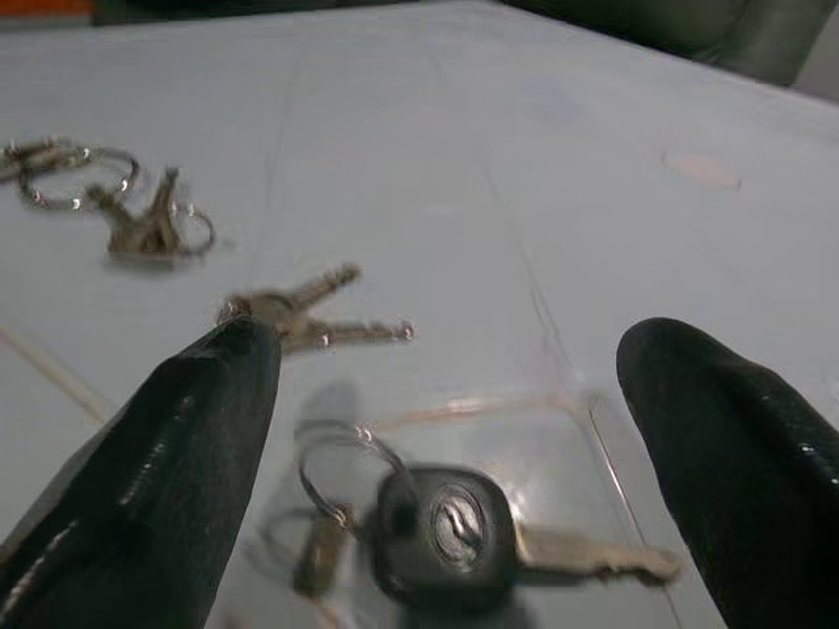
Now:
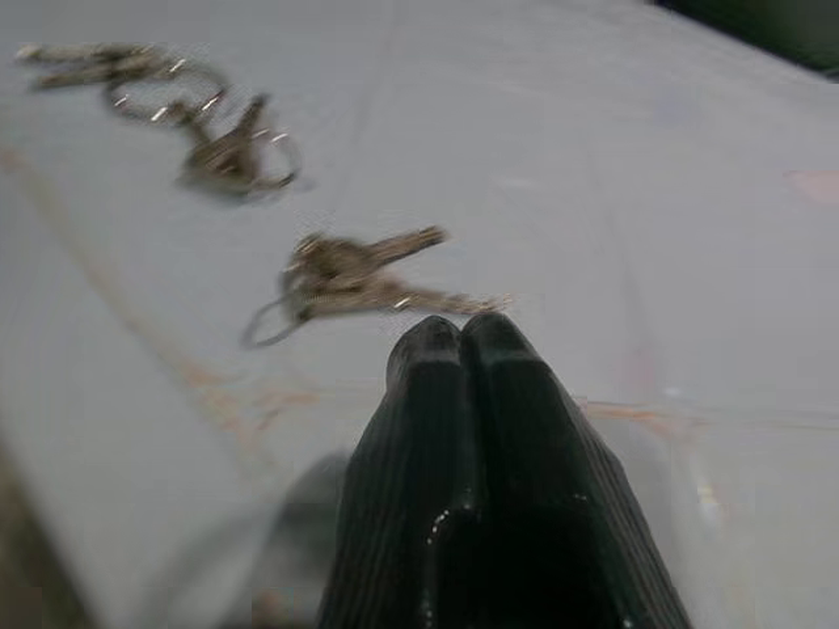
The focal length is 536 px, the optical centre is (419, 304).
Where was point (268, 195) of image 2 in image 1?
[193, 262]
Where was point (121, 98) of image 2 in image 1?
[36, 192]
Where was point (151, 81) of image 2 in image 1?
[63, 172]
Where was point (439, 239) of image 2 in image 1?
[355, 275]
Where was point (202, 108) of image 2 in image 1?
[116, 191]
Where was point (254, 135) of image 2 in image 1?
[171, 208]
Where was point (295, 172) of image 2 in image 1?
[214, 237]
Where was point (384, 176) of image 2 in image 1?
[298, 226]
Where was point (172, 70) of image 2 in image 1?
[82, 159]
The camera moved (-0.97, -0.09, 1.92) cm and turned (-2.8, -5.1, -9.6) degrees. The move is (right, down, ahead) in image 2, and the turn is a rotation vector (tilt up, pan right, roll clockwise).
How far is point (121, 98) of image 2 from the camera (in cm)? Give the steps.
Match in image 1: (36, 192)
Lens distortion: small
Without the rotation = (36, 192) rotated by (2.8, 5.1, 9.6) degrees = (124, 115)
Shift in y = 115 - 98 = 17 px
Pixels from centre = 115 - 304 = -189 px
Depth = (focal length * move down - pixels from centre * move ahead) / shift = (536 * (-0.09) - (-189) * 1.92) / 17 = (-48.24 - (-362.88)) / 17 = 314.64 / 17 = 18.5 cm
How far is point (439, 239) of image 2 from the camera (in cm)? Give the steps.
Match in image 1: (355, 275)
Lens distortion: small
Without the rotation = (355, 275) rotated by (2.8, 5.1, 9.6) degrees = (411, 243)
Shift in x = 411 - 439 = -28 px
Pixels from centre = 411 - 419 = -8 px
Depth = (focal length * move right - pixels from centre * move ahead) / shift = (536 * (-0.97) - (-8) * 1.92) / (-28) = (-519.92 - (-15.36)) / (-28) = -504.56 / (-28) = 18.0 cm
